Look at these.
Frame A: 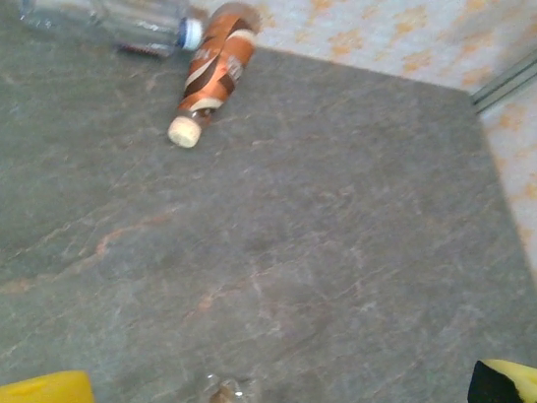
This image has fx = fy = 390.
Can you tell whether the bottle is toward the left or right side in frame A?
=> Left
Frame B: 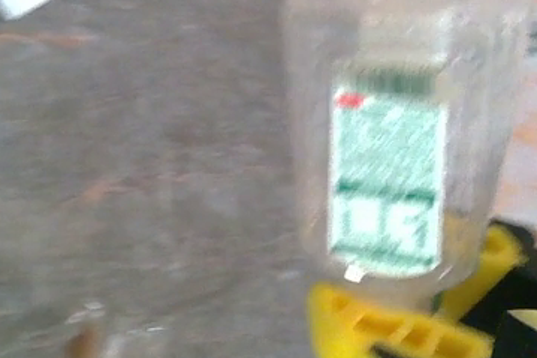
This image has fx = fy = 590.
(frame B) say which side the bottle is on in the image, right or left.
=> Right
